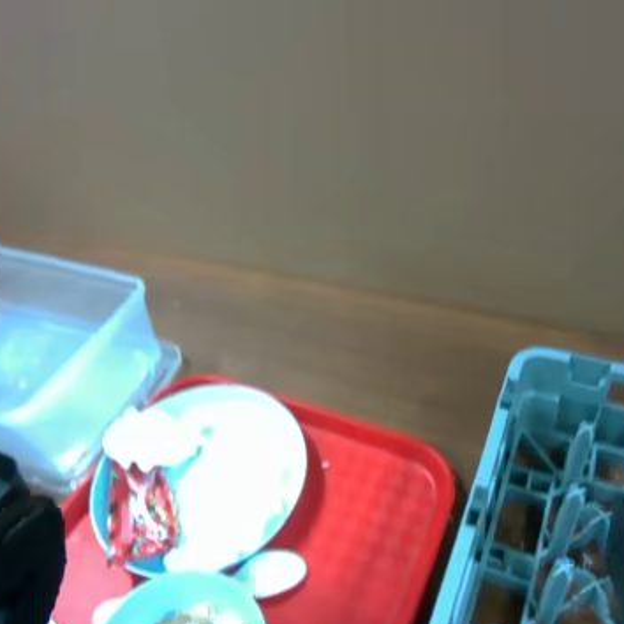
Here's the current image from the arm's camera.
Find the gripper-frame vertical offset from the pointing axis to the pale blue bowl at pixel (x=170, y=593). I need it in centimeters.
down 26.4 cm
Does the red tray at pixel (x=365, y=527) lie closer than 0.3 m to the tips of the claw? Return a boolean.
false
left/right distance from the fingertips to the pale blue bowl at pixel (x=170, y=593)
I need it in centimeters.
left 11.4 cm
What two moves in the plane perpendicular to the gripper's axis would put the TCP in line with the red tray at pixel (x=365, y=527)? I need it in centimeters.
right 2.3 cm and down 26.8 cm
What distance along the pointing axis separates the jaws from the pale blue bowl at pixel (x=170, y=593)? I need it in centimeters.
20.4 cm
